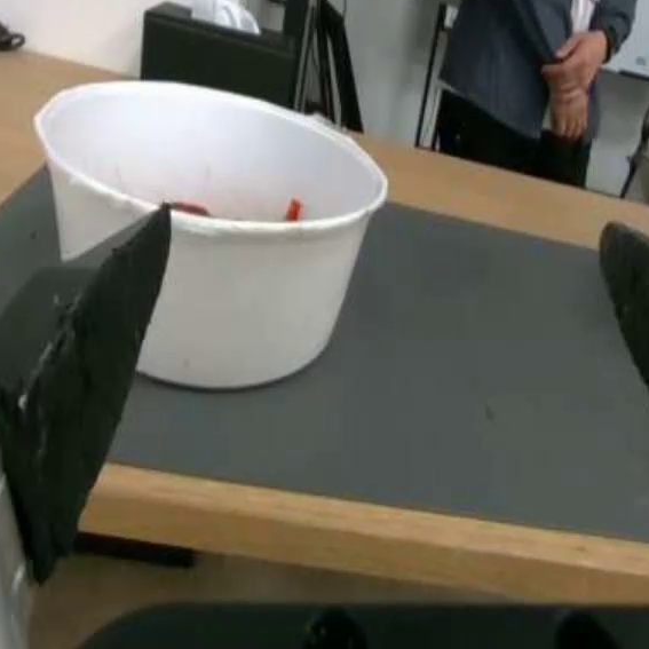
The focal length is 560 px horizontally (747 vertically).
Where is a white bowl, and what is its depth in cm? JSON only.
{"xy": [255, 286], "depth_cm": 30.6}
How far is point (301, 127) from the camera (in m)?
0.47
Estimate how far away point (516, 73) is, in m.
1.21
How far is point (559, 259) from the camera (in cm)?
64.9
